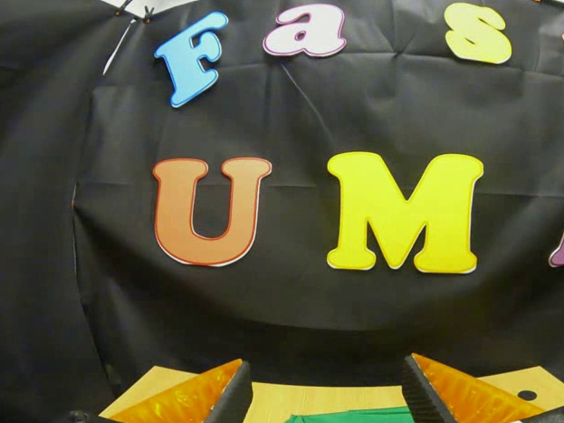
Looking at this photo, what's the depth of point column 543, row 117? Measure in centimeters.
44.2
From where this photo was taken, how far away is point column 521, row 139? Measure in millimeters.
470
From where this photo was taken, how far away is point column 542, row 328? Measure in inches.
17.5
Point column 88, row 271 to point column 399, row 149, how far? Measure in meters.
0.858
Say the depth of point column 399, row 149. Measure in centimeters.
54.9
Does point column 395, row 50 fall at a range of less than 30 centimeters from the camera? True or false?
False.
